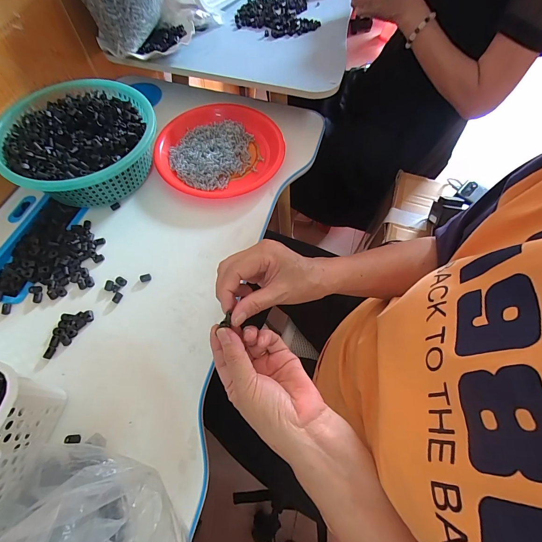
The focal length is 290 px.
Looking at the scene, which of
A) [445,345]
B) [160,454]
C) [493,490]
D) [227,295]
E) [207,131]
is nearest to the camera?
[493,490]

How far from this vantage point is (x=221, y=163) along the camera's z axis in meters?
0.514

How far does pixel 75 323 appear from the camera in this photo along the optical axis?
40.0 cm

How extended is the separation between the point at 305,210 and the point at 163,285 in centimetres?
65.0

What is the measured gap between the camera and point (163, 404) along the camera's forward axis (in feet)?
1.195

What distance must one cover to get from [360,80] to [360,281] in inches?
31.13

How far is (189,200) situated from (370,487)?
0.431m

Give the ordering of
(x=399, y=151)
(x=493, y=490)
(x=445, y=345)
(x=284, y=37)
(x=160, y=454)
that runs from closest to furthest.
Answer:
1. (x=493, y=490)
2. (x=445, y=345)
3. (x=160, y=454)
4. (x=284, y=37)
5. (x=399, y=151)

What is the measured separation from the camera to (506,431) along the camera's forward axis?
0.545ft

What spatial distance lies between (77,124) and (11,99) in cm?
14.5

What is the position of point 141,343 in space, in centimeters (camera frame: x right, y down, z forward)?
(-17.7, 9.8, 39.4)

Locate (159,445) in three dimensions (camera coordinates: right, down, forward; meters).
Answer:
(-0.133, 0.206, 0.346)

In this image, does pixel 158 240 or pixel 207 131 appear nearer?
pixel 158 240

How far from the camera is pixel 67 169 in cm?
42.8

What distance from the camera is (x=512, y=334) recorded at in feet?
0.598

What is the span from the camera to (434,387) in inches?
8.50

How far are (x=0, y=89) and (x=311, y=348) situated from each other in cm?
71.0

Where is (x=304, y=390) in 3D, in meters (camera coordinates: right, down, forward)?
(0.029, 0.105, 0.260)

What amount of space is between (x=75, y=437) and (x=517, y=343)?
1.439 feet

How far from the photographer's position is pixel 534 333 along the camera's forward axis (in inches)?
6.72

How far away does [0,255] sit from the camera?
1.510ft

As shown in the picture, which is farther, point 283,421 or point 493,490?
point 283,421

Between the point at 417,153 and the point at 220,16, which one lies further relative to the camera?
the point at 417,153
